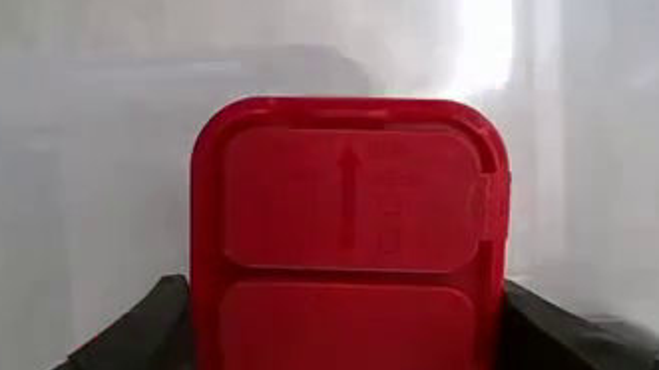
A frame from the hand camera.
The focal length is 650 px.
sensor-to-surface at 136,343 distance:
7.8 cm
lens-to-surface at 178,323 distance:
8.7 cm
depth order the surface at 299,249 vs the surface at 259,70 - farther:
the surface at 259,70
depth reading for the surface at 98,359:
7.3 cm
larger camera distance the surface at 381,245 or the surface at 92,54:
the surface at 92,54
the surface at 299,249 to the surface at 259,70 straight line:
18.7 cm
